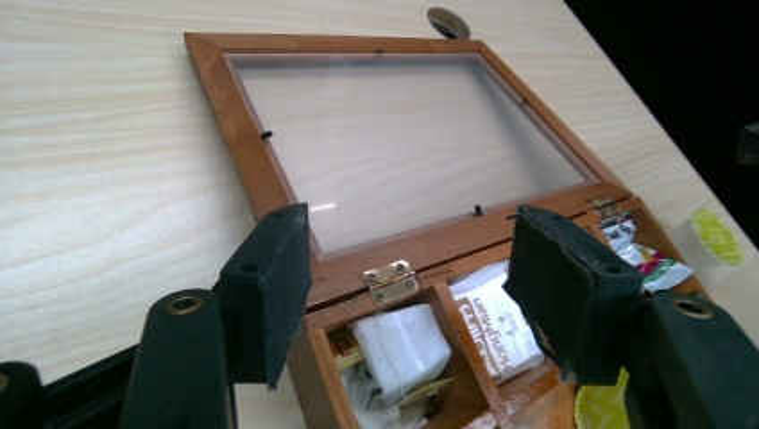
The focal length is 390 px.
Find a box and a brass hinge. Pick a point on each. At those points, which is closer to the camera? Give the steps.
Box: pixel (389, 129), depth ≈ 28.6 cm
Brass hinge: pixel (391, 281), depth ≈ 17.1 cm
Comparison: 17.1 < 28.6
Closer to the camera: brass hinge
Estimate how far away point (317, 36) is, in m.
0.281
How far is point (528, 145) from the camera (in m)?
0.344
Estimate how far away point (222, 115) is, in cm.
20.4
